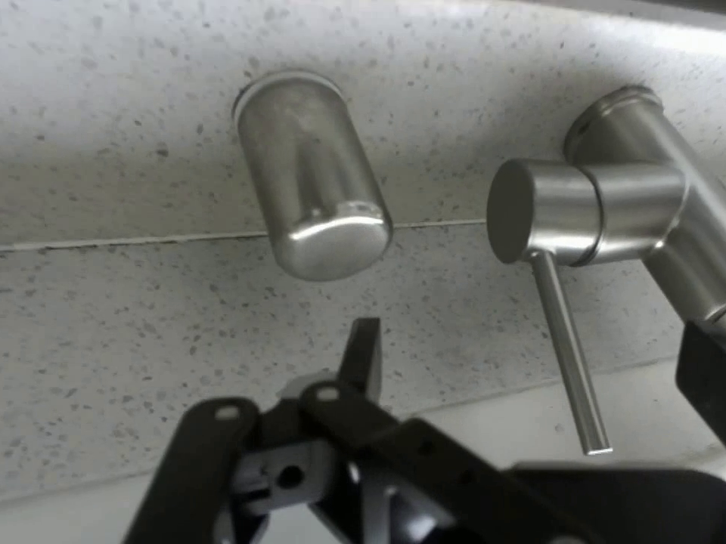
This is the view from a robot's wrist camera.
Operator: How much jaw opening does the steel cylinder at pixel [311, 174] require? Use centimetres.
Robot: 4 centimetres
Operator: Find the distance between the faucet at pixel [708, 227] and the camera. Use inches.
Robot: 9 inches
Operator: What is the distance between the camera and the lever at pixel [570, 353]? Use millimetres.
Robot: 202 millimetres
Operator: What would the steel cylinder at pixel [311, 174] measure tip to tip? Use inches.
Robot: 3 inches
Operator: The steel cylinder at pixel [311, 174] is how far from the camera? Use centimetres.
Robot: 18 centimetres
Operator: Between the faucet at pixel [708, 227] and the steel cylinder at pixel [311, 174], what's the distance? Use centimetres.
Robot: 16 centimetres
